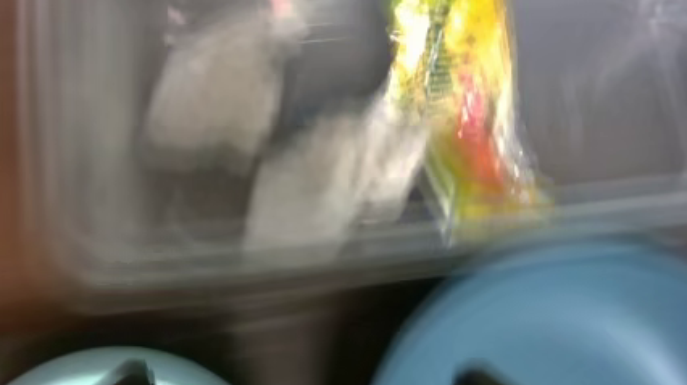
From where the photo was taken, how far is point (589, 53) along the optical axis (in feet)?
0.942

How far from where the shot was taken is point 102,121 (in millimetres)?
231

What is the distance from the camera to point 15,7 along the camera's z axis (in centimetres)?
23.7

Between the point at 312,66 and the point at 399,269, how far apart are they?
0.347 feet

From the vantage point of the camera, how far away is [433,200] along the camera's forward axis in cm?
25.1

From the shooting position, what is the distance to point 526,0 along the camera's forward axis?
0.945 feet

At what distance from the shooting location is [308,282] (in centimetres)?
23.1

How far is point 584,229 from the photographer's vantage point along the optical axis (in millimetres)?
262

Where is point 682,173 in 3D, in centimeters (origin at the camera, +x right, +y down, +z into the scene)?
(17.3, -1.0, 28.2)

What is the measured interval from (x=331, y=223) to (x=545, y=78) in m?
0.136

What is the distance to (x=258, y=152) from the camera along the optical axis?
0.242 m

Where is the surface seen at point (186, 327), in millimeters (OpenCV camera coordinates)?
(-67, 58, 217)

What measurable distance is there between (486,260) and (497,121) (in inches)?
2.52

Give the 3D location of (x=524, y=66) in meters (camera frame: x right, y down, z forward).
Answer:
(0.092, -0.064, 0.278)

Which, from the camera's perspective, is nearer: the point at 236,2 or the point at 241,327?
the point at 241,327

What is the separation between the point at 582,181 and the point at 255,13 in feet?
0.595

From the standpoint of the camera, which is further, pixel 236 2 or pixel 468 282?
pixel 236 2

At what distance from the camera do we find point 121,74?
0.238 meters

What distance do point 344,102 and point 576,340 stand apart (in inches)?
6.02

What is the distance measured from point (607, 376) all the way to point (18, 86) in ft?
0.982

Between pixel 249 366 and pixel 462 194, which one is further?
pixel 462 194
